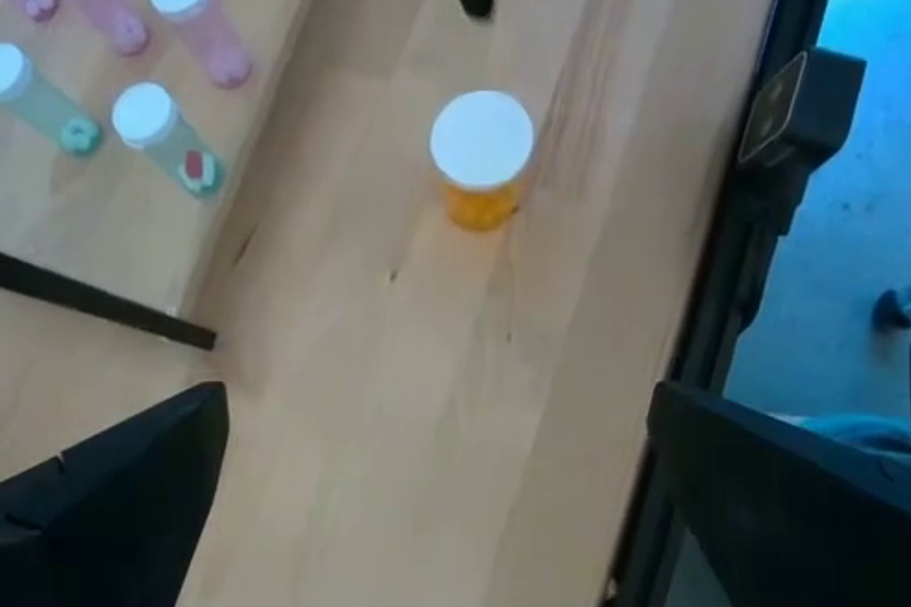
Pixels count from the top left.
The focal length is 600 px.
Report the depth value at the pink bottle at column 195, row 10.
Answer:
26.2cm.
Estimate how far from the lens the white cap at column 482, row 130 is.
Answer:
26.6cm.
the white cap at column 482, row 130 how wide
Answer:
4.5cm.
